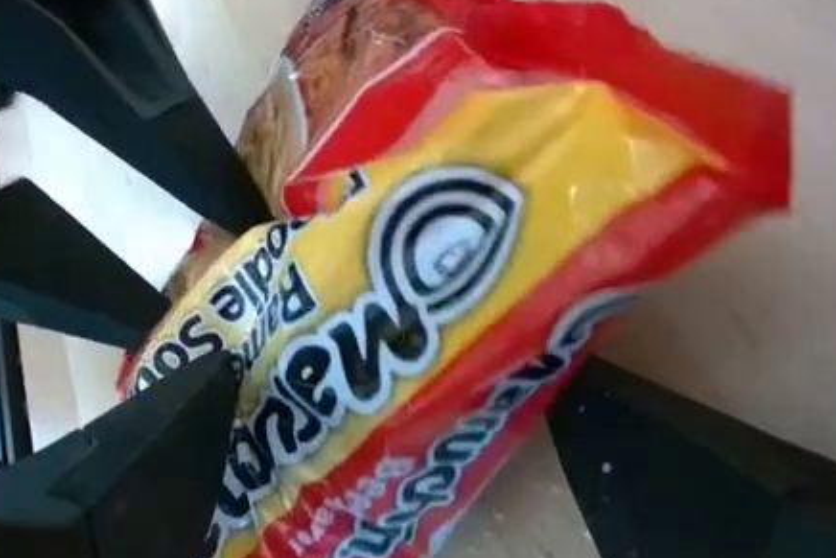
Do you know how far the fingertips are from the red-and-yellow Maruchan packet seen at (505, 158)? 48 millimeters, roughly.
